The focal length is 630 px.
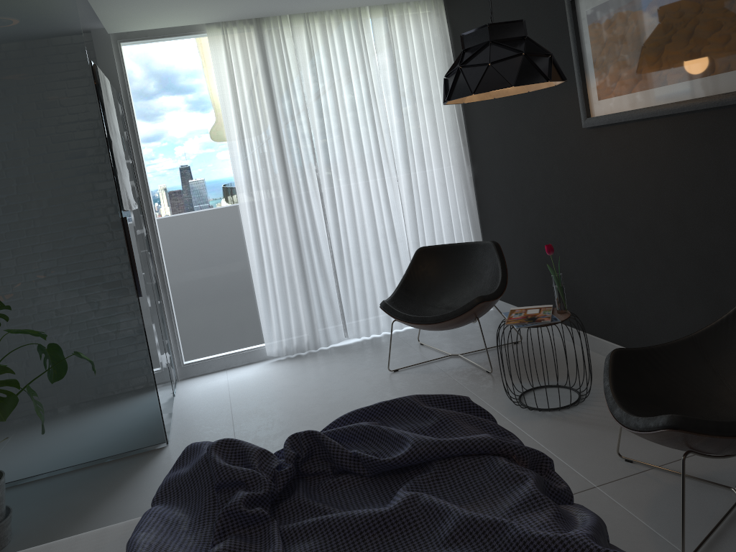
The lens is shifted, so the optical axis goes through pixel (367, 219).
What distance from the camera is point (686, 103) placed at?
272cm

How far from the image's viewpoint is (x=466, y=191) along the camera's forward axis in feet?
16.6

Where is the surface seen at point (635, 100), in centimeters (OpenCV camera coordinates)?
(129, -57, 307)

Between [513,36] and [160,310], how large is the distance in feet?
9.83

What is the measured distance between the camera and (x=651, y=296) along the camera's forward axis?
322 centimetres

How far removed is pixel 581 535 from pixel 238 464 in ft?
2.94

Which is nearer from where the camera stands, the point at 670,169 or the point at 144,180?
the point at 670,169

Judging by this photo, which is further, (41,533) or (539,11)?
(539,11)

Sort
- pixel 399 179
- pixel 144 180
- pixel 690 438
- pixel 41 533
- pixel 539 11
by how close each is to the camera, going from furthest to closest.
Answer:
pixel 399 179
pixel 144 180
pixel 539 11
pixel 41 533
pixel 690 438

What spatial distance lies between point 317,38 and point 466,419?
357cm

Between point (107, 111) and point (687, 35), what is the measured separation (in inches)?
114

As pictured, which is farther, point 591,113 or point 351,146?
point 351,146

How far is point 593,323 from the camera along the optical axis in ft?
12.4

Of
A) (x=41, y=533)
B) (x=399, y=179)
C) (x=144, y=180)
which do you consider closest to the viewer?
(x=41, y=533)

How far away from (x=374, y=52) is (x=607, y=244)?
231 centimetres

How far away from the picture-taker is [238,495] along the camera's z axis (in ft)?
5.03

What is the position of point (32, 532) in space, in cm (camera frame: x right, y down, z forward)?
(-146, 137, 277)

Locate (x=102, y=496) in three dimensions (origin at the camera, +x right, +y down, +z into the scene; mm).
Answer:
(-1256, 1310, 3002)

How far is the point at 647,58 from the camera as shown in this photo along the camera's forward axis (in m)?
2.93

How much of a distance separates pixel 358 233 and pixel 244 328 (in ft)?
3.69

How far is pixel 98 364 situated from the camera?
3.37m

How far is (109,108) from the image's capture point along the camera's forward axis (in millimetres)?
3624

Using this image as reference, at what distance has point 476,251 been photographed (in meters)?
4.34
